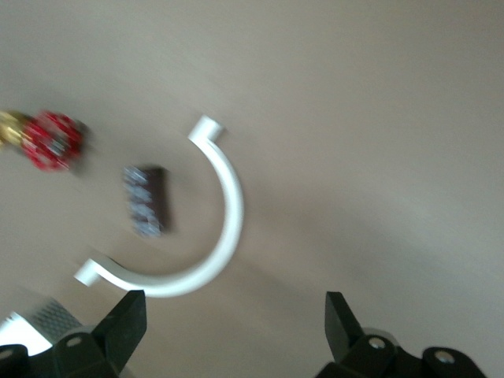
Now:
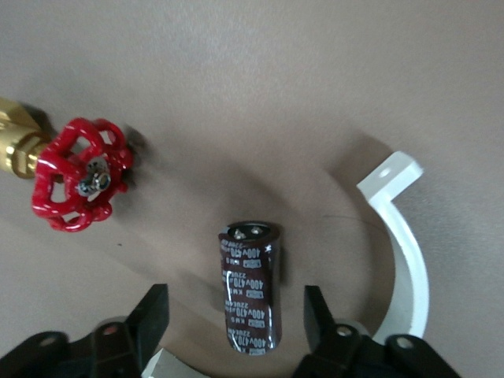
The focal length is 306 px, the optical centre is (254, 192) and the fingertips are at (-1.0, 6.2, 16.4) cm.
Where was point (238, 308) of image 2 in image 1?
[140, 209]
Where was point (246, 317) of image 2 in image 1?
[146, 214]
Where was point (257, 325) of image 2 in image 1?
[152, 219]
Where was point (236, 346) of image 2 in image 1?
[142, 234]
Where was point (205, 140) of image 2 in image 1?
[118, 125]
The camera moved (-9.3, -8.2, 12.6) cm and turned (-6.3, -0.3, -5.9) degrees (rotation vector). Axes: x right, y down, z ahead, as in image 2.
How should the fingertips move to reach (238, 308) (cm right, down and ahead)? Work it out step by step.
Match in image 1: (140, 209)
Lens distortion: small
With the camera's turn undone = (140, 209) rotated by (6.3, 0.3, 5.9) degrees = (142, 164)
Shift in y = 164 - 308 = -144 px
Pixels from centre = 164 - 192 = -28 px
Depth = (focal length * move down - pixels from centre * move ahead) / shift = (306 * (-8.2) - (-28) * 12.6) / (-144) = (-2509.2 - (-352.8)) / (-144) = -2156.4 / (-144) = 15.0 cm
Right of the camera = (x - centre x) * depth / focal length = (238 - 254) * 15.0 / 306 = -0.8 cm
Down from the camera = (y - centre y) * depth / focal length = (308 - 192) * 15.0 / 306 = 5.7 cm
From the fingertips = (right, down, depth) - fingertips = (-0.8, 5.7, 15.0) - (-1.0, 6.2, 16.4) = (0.2, -0.5, -1.4) cm
If I closed now, would that point be between the fingertips? yes
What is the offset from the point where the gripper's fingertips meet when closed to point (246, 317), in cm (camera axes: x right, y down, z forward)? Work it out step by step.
Match in image 1: (146, 214)
Lens distortion: small
With the camera's turn undone = (146, 214) rotated by (6.3, 0.3, 5.9) degrees = (148, 169)
Shift in y = 169 - 317 = -148 px
Pixels from centre = 169 - 192 = -23 px
Depth = (focal length * move down - pixels from centre * move ahead) / shift = (306 * (-8.2) - (-23) * 12.6) / (-148) = (-2509.2 - (-289.8)) / (-148) = -2219.4 / (-148) = 15.0 cm
Right of the camera = (x - centre x) * depth / focal length = (246 - 254) * 15.0 / 306 = -0.4 cm
Down from the camera = (y - centre y) * depth / focal length = (317 - 192) * 15.0 / 306 = 6.1 cm
From the fingertips = (right, down, depth) - fingertips = (-0.4, 6.1, 15.0) - (-1.0, 6.2, 16.4) = (0.6, -0.1, -1.4) cm
If I closed now, would that point be between the fingertips? yes
